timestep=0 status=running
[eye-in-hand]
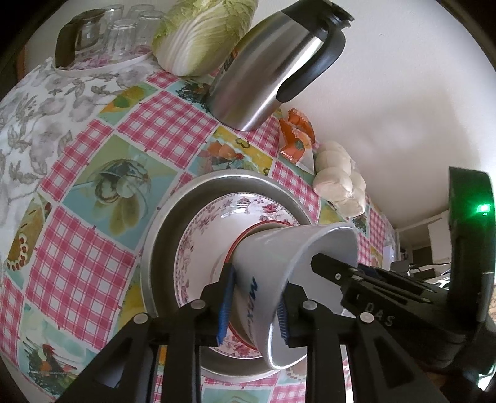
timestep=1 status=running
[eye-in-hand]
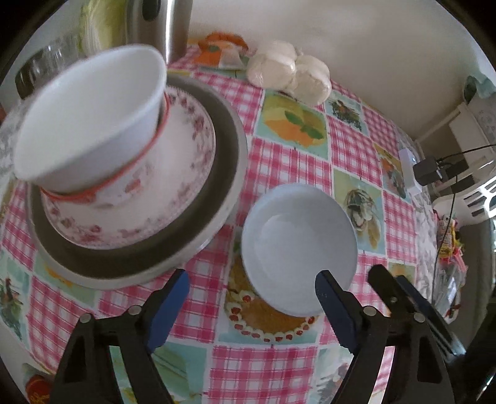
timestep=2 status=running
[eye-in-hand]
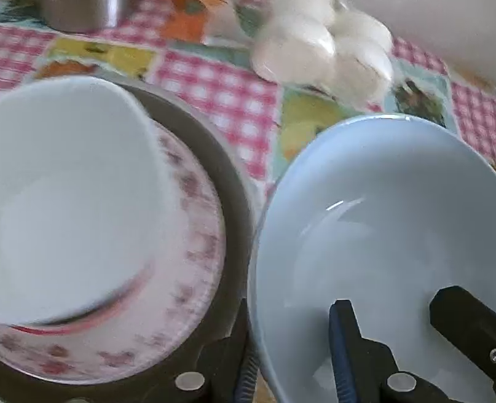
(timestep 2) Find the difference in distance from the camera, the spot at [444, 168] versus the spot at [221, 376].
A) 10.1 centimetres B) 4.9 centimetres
B) 4.9 centimetres
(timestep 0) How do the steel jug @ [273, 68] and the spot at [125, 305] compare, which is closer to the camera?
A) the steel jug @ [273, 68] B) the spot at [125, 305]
B) the spot at [125, 305]
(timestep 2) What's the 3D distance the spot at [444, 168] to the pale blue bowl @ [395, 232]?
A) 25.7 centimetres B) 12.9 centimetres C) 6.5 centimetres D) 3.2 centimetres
D) 3.2 centimetres
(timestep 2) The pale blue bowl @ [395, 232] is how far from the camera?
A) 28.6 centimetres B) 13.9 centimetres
B) 13.9 centimetres
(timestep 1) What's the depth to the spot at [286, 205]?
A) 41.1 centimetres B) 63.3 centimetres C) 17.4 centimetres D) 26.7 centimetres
C) 17.4 centimetres
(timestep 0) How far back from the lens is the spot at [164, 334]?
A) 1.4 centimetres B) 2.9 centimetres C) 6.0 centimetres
C) 6.0 centimetres
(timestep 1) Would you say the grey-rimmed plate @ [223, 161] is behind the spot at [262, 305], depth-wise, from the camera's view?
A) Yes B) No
B) No
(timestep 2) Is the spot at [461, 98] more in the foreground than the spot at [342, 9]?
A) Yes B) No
B) No
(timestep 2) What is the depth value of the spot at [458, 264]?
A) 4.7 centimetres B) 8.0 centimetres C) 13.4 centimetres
C) 13.4 centimetres
